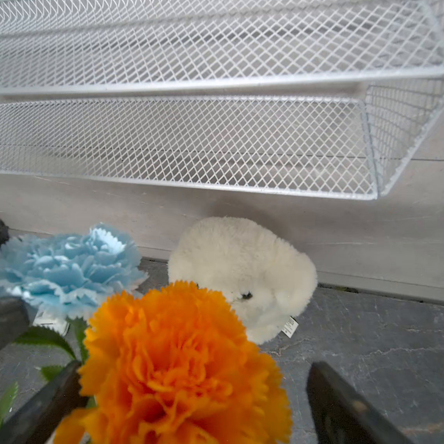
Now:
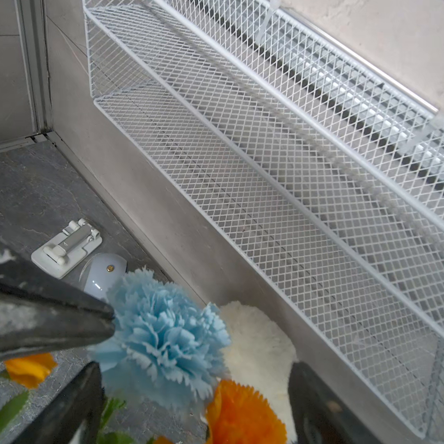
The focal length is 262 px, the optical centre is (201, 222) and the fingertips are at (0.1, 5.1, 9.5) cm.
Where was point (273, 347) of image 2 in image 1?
[232, 236]
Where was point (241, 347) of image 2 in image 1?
[205, 259]
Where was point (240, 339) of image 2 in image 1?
[200, 252]
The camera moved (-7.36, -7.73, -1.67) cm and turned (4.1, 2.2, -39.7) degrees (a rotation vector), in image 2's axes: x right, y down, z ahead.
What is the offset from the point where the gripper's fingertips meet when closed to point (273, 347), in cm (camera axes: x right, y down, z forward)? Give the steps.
In image 1: (232, 236)
Lens distortion: small, but non-square pixels can throw off triangulation
Depth ≈ 27.4 cm
Right of the camera ≈ 7.6 cm
Down from the camera ≈ 12.2 cm
From the fingertips = (right, down, depth) - fingertips = (7.6, 12.2, 27.4) - (0.1, 5.1, 9.5) = (7.5, 7.1, 17.9) cm
If I closed now, would that point be between the fingertips? no
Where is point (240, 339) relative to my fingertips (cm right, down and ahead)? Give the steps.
In image 1: (200, 252)
Lens distortion: small, but non-square pixels can throw off triangulation
Depth ≈ 27.4 cm
Right of the camera ≈ 4.1 cm
Down from the camera ≈ 11.4 cm
From the fingertips = (right, down, depth) - fingertips = (4.1, 11.4, 27.4) - (0.1, 5.1, 9.5) = (4.0, 6.3, 17.9) cm
If I closed now, would that point be between the fingertips? no
